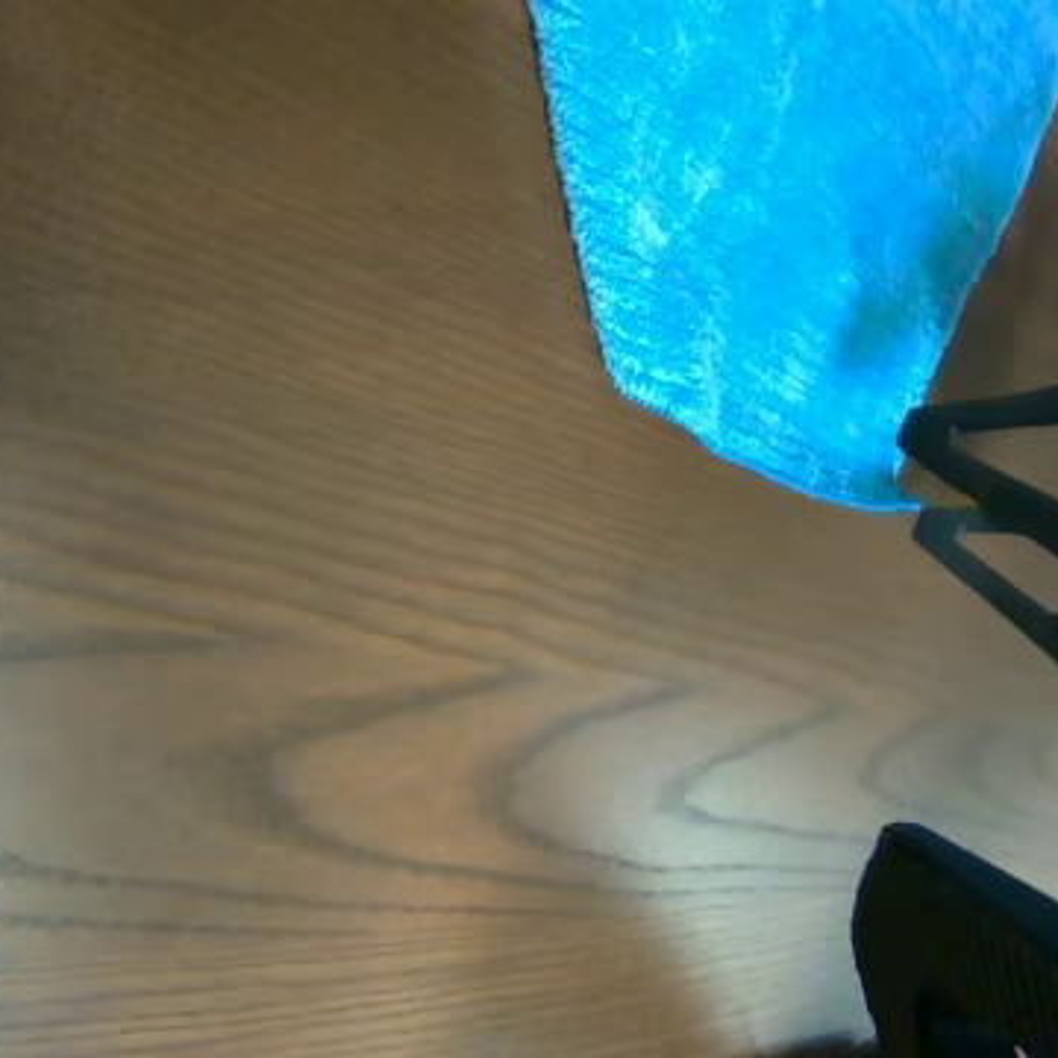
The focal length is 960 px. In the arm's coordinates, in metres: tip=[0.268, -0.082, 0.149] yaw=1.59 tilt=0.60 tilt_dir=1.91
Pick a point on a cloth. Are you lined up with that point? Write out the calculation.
Cloth: pixel (797, 136)
Where the gripper would land if it went straight down: (35, 510)
Offset right in the picture ≈ 0.257 m
Offset up in the picture ≈ 0.100 m
Picture right, in the arm's axes = (cos(yaw), sin(yaw)) = (cos(1.59), sin(1.59)) = (-0.019, 1.000)
Picture up, in the arm's axes = (-sin(yaw), cos(yaw)) = (-1.000, -0.019)
Move = offset right × picture right + offset up × picture up = 0.257 × (-0.019, 1.000) + 0.100 × (-1.000, -0.019) = (-0.105, 0.255) m
Goal = tip + move = (0.268, -0.082) + (-0.105, 0.255) = (0.163, 0.173) m
Distance to move = √((-0.105)² + 0.255²) = 0.276 m
Lined up (within 0.02 m)? 0.276 ≥ 0.02, so no
